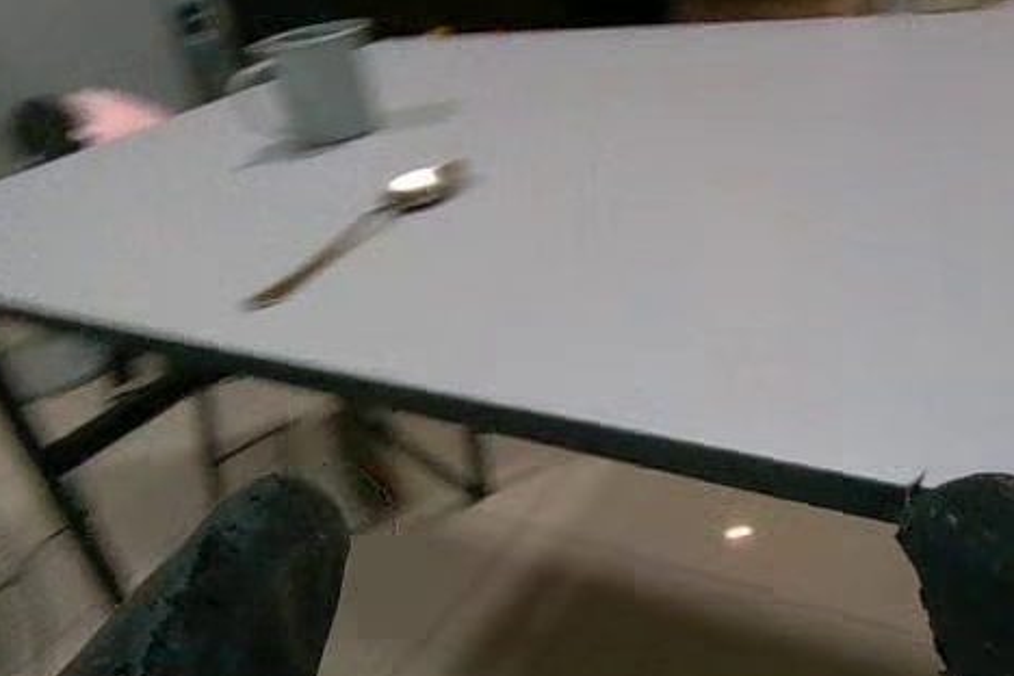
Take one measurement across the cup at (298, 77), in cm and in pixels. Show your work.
Actual size ≈ 8.4 cm
Edges: (296, 28), (301, 143)
Size in pixels = √((301 − 296)² + (143 − 28)²) = 115 px
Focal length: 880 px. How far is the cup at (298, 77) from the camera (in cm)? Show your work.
Distance = focal length × actual size / size in pixels = 880 × 8.4 / 115 = 64.3 cm
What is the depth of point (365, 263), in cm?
44.9
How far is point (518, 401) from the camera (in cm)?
31.4
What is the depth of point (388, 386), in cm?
35.0
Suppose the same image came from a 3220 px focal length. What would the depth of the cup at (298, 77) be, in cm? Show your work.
Distance = focal length × actual size / size in pixels = 3220 × 8.4 / 115 = 235.2 cm
